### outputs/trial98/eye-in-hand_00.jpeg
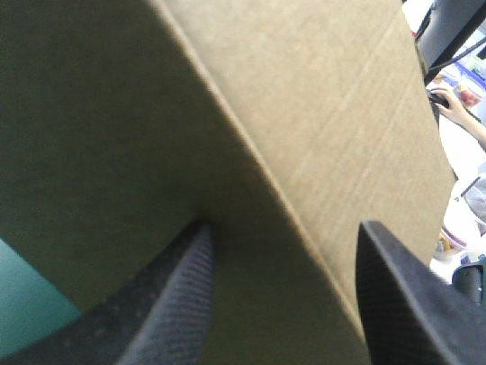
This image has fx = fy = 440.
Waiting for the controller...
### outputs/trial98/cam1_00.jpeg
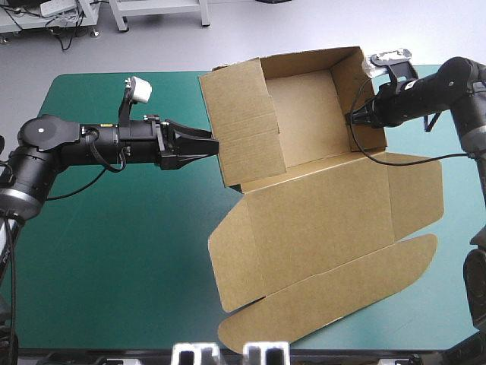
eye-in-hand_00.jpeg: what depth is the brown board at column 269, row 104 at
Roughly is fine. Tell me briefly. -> It's about 5 inches away.
